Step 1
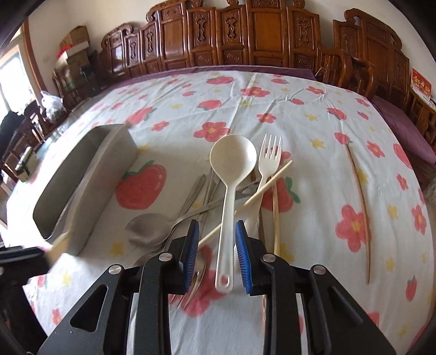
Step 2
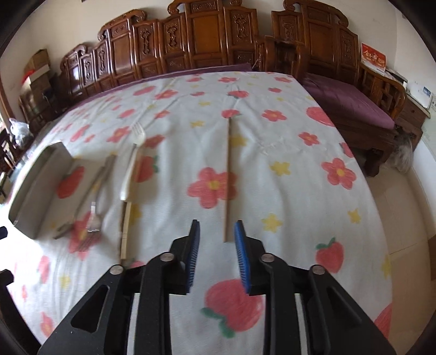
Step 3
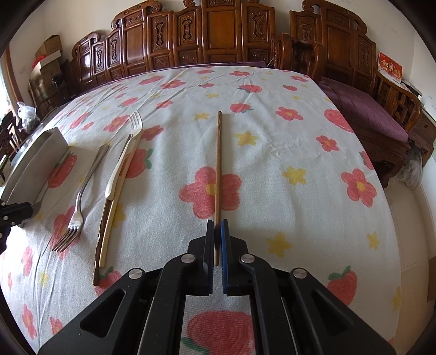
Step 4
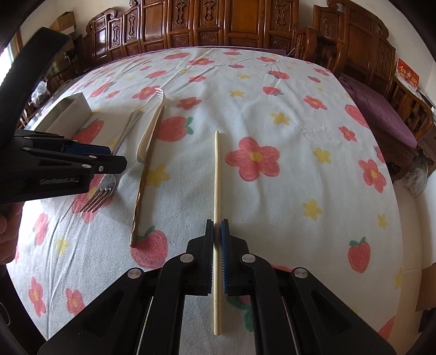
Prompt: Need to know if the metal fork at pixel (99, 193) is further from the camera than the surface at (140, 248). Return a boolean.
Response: True

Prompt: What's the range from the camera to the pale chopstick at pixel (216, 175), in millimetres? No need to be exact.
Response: 153 millimetres.

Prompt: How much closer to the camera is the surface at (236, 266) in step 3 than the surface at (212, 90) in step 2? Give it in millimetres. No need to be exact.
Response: 285 millimetres.

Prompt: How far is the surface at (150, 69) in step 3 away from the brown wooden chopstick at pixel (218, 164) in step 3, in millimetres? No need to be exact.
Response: 1313 millimetres.

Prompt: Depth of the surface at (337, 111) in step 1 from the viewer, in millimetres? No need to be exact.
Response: 272 millimetres.

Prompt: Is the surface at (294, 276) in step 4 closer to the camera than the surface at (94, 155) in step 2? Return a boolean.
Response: True

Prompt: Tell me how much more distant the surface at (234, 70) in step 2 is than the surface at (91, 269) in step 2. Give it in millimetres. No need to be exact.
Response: 673 millimetres.

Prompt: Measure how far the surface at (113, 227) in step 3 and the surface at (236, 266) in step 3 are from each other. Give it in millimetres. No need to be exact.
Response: 122 millimetres.

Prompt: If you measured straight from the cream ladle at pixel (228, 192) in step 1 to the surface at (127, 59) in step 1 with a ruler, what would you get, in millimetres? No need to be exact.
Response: 1742 millimetres.

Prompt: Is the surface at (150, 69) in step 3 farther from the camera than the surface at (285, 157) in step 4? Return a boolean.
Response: True

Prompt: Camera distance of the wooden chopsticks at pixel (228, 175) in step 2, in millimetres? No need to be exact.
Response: 195 millimetres.

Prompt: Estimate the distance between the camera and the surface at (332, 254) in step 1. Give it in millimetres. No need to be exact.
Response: 125 millimetres.

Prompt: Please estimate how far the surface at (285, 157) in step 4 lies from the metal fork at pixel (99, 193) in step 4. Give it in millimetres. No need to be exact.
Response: 202 millimetres.

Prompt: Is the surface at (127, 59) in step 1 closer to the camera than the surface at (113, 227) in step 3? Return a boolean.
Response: False

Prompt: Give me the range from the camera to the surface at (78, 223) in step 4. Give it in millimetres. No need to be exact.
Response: 131 millimetres.

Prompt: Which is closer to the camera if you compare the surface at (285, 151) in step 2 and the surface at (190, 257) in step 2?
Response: The surface at (190, 257) in step 2.

